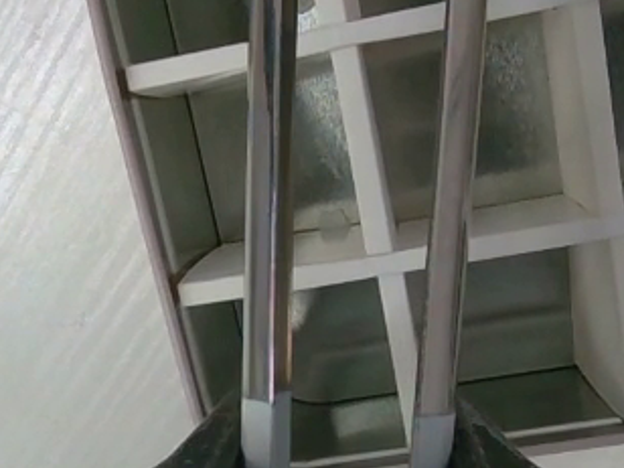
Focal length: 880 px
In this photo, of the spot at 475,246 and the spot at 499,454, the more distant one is the spot at 475,246.
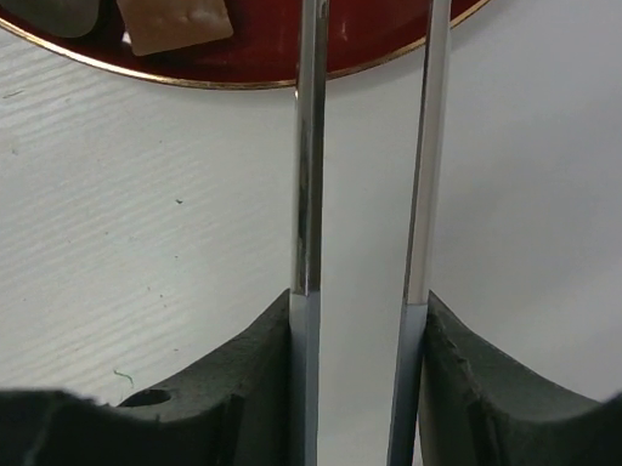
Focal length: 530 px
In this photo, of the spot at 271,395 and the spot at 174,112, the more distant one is the spot at 174,112.
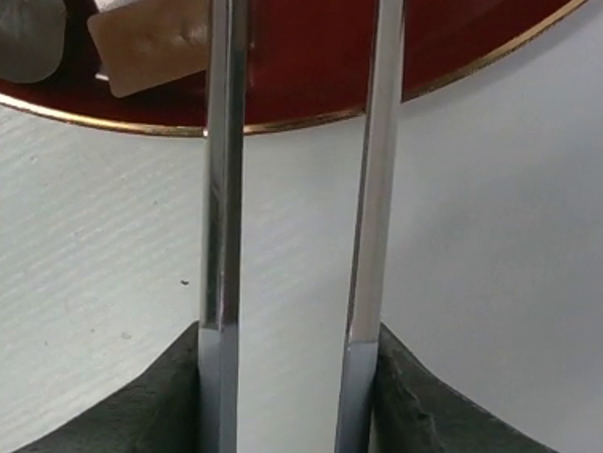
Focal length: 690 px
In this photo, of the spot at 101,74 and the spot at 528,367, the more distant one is the spot at 528,367.
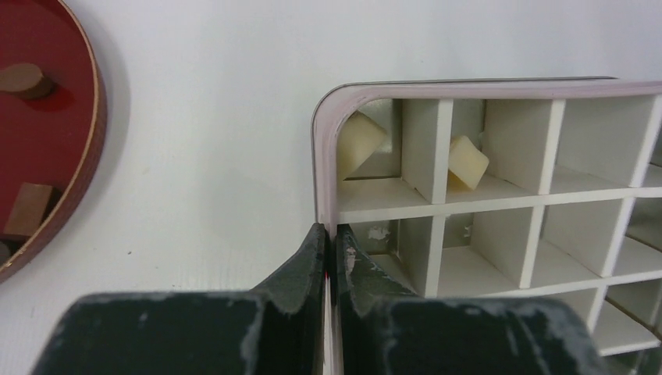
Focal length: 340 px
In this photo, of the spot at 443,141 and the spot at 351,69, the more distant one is the spot at 351,69.
